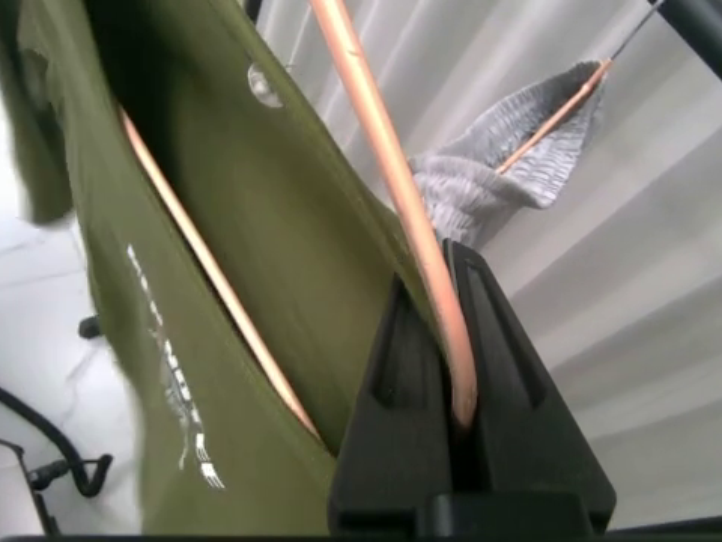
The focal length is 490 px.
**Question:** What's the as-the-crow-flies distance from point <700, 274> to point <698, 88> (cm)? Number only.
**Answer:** 31.6

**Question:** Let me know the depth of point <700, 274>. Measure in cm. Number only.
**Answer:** 81.1

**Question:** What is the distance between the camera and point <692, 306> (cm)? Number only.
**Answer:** 83.8

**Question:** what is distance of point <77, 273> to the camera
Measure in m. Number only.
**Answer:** 1.176

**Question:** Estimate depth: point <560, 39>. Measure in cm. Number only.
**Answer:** 92.3

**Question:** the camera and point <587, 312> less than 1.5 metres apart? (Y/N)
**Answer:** Y

